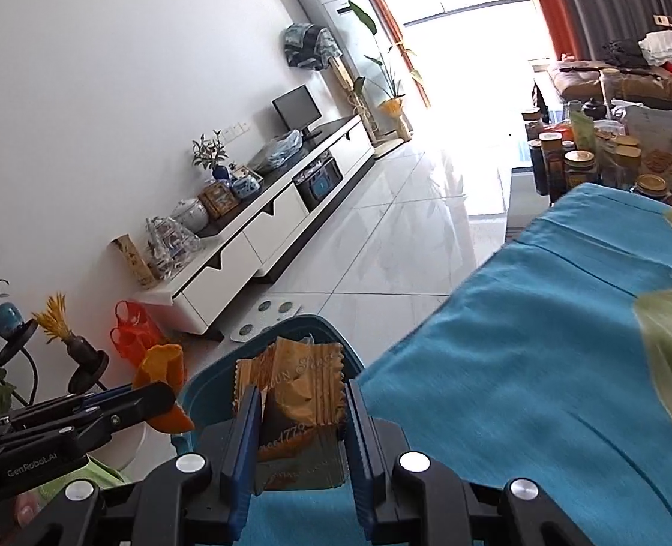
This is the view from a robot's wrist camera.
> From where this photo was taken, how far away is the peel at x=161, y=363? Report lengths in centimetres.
Approximately 18.5 centimetres.
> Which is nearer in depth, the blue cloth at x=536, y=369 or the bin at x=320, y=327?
It's the blue cloth.
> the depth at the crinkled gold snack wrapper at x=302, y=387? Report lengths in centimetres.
Around 11.2 centimetres.
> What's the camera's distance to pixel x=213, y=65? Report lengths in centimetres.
Roughly 207.0 centimetres from the viewpoint.
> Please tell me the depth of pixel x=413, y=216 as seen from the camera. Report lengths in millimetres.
Pixel x=413, y=216 sits about 1960 millimetres away.
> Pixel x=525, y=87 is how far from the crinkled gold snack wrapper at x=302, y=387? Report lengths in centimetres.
They're about 383.1 centimetres apart.
